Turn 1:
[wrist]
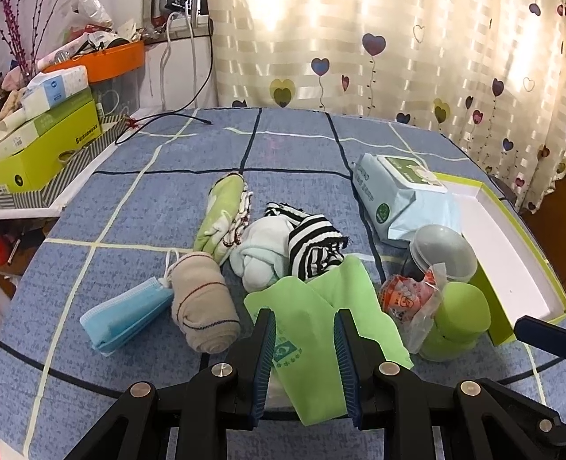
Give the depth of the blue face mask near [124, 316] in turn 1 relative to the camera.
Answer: 0.174 meters
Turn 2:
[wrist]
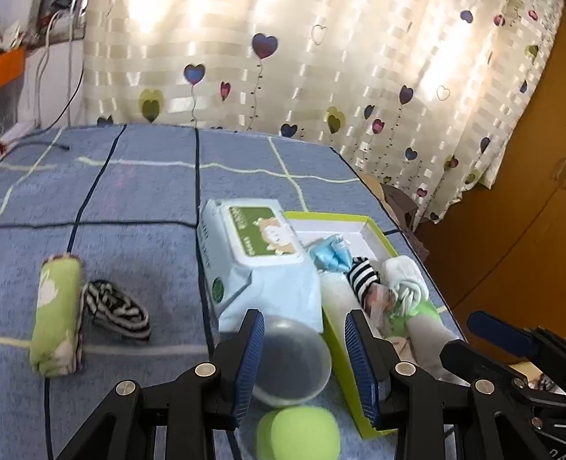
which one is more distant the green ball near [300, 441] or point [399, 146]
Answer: point [399, 146]
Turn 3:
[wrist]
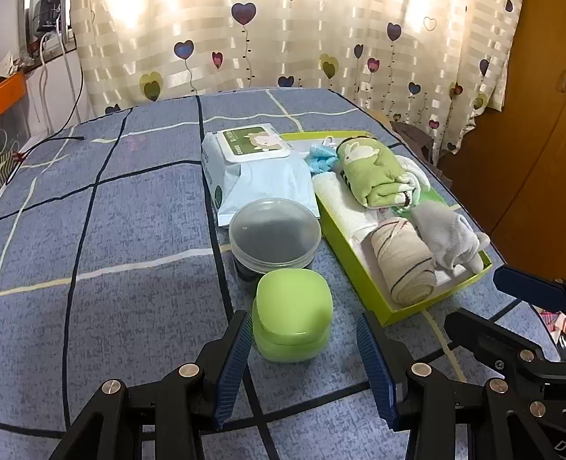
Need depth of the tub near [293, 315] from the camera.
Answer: 0.156 meters
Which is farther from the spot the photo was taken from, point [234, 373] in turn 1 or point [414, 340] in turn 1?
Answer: point [414, 340] in turn 1
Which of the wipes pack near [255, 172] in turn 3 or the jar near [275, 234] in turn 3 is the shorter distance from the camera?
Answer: the jar
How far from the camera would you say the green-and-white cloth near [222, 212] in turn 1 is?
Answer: 0.241 meters
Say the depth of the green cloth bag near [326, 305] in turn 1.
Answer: 0.165 meters
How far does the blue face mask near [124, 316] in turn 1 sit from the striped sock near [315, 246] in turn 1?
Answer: 0.160 meters
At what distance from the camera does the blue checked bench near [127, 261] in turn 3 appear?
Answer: 0.240 meters
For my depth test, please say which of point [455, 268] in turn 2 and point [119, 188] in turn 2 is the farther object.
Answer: point [455, 268] in turn 2
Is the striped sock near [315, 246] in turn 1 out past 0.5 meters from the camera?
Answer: no
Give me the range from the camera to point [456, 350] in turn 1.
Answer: 0.171 meters
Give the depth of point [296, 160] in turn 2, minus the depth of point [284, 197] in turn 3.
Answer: 0.305 meters
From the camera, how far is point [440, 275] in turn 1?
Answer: 0.187 meters
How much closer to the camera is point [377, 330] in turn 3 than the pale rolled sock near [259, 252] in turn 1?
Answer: 0.131 meters
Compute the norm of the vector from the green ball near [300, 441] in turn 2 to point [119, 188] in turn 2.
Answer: 0.374 meters
